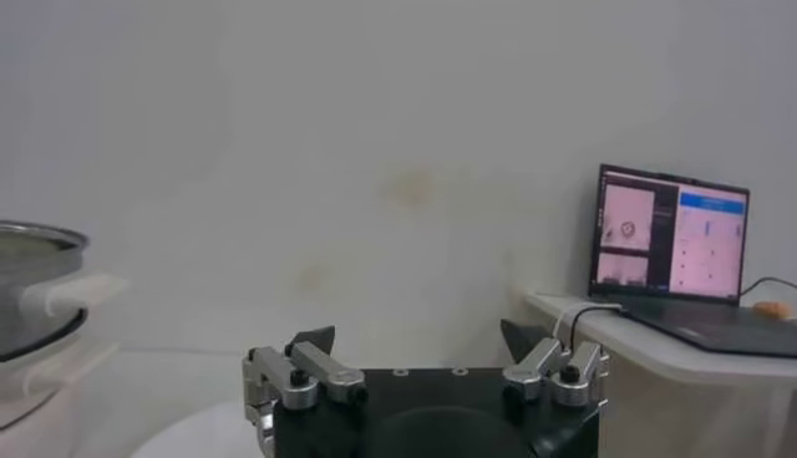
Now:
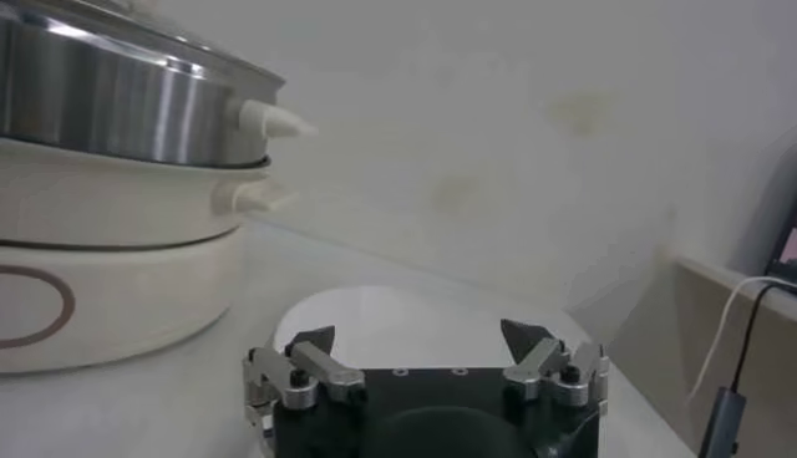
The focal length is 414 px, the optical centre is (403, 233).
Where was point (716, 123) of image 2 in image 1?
[522, 178]
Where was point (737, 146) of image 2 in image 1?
[543, 193]
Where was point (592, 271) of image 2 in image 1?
[456, 322]
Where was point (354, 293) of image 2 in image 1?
[210, 414]
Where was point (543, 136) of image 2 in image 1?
[384, 214]
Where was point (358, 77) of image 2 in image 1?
[199, 192]
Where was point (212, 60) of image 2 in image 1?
out of view
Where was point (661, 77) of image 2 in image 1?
[470, 149]
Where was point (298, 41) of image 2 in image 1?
[131, 168]
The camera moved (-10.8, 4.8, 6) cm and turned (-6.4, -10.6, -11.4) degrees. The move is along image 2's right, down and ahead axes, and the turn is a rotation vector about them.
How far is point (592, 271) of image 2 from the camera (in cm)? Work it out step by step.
Match in image 1: (456, 322)
Lens distortion: small
Corrected for the turn = (456, 322) rotated by (6.4, 10.6, 11.4) degrees = (520, 294)
Parallax in x = 520 − 592 = -72 px
Pixels from centre = 520 − 403 = 117 px
Depth = (focal length × move right − pixels from centre × move ahead) / parallax = (414 × (-10.8) − 117 × 6) / (-72) = (-4471.2 − 702) / (-72) = -5173.2 / (-72) = 71.8 cm
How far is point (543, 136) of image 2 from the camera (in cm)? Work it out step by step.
Match in image 1: (384, 214)
Lens distortion: small
Corrected for the turn = (384, 214) rotated by (6.4, 10.6, 11.4) degrees = (470, 171)
Parallax in x = 470 − 543 = -73 px
Pixels from centre = 470 − 403 = 67 px
Depth = (focal length × move right − pixels from centre × move ahead) / parallax = (414 × (-10.8) − 67 × 6) / (-73) = (-4471.2 − 402) / (-73) = -4873.2 / (-73) = 66.8 cm
